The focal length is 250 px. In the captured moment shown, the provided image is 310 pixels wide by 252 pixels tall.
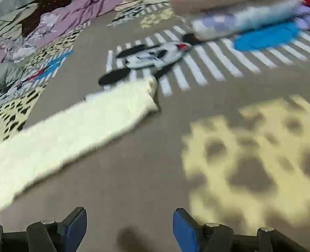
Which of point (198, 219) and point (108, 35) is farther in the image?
point (108, 35)

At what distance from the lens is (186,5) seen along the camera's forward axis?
349mm

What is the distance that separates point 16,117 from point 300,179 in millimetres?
528

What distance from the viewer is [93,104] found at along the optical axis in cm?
35.4

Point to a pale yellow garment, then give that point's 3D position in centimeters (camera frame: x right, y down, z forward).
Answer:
[52,145], at (-13.4, 2.4, 31.1)

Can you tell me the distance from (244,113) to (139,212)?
139 millimetres

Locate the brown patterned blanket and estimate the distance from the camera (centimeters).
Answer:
[200, 135], 23.9 centimeters

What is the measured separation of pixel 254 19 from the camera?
1.162 ft

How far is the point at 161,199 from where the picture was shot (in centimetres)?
19.7

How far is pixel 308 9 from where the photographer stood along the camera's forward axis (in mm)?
304

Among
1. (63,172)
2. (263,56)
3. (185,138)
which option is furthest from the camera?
(263,56)

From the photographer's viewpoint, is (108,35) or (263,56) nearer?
(263,56)

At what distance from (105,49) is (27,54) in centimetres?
81.7

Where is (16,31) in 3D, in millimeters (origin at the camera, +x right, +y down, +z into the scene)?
(-800, -588, 1253)

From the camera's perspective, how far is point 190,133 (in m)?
0.246

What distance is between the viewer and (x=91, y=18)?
115.0cm

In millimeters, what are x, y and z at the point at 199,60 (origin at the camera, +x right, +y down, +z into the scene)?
(68, -98, 363)

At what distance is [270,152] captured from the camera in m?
0.191

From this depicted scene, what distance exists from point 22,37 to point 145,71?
1.202 meters
